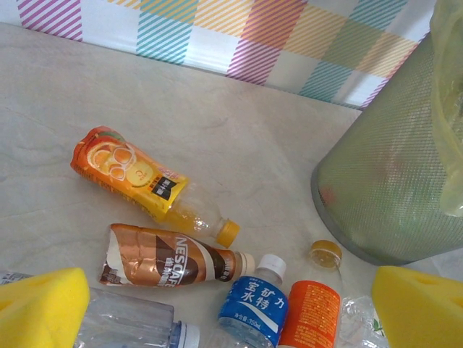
Input: is there a blue-labelled bottle here
Yes or no?
Output: Yes.
Input: Where in the image can you see a brown Nescafe bottle?
Output: column 170, row 264
Input: Find the depth of the orange-labelled bottle at column 307, row 312.
Output: Approximately 0.288 meters.
Input: Find an orange juice bottle. Give the pixel, then the depth in m.
Output: column 127, row 170, 0.309 meters
